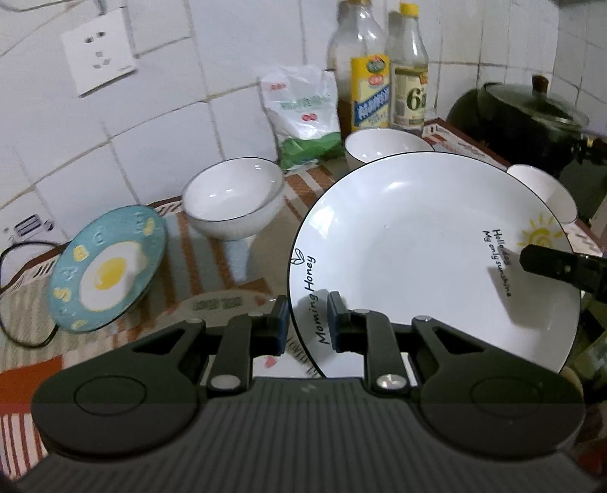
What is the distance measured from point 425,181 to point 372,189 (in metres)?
0.045

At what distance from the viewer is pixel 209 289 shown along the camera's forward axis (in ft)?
0.907

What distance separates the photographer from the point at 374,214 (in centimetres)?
20.3

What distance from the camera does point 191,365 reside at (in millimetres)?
74

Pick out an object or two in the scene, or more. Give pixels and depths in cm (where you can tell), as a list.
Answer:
- wall socket (98, 51): 21.7 cm
- large white plate (417, 242): 19.5 cm
- black cable (36, 346)
- white-and-green bag (303, 113): 38.3 cm

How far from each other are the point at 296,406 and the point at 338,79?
42.1cm

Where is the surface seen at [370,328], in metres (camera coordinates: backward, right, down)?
(-0.089, 0.021, 0.032)

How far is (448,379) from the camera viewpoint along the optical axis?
5.4 cm

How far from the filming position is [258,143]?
419 millimetres

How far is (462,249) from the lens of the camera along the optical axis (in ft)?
0.605

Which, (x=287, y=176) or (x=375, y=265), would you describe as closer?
(x=375, y=265)

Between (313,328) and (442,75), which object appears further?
(442,75)

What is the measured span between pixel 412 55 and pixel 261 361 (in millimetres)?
462

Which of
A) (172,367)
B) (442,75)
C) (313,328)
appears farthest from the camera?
(442,75)

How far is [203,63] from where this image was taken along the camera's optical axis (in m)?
0.304

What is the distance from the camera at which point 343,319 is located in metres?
0.106

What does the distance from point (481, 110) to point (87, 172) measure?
0.701 metres

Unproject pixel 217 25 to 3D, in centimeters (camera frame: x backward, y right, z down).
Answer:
(-27.6, -11.2, -26.5)
